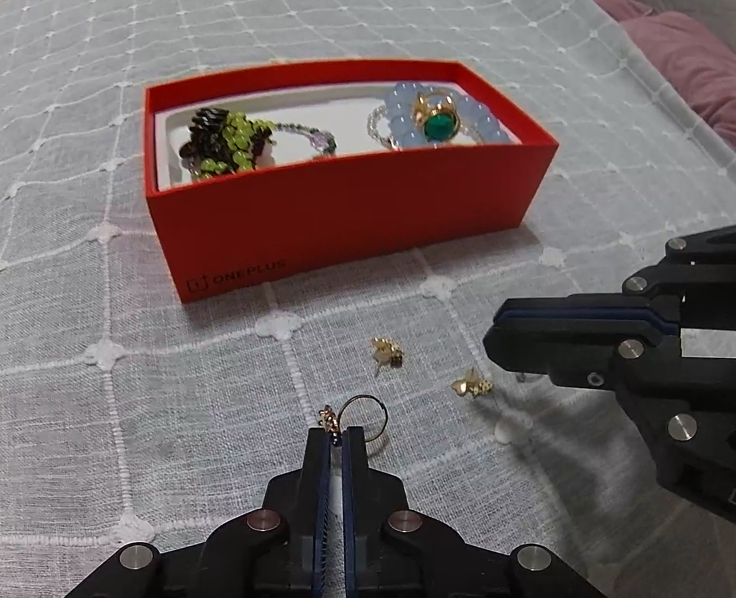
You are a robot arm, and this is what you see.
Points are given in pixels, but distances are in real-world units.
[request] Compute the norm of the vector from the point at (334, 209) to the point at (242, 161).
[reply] 40 millimeters
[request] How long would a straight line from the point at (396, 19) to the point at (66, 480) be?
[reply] 602 millimeters
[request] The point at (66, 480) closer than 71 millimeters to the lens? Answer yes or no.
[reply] no
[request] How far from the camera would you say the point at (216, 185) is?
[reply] 120 millimeters
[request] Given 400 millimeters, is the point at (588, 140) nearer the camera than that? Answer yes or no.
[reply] yes
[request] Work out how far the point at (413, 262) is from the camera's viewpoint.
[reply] 187 millimeters
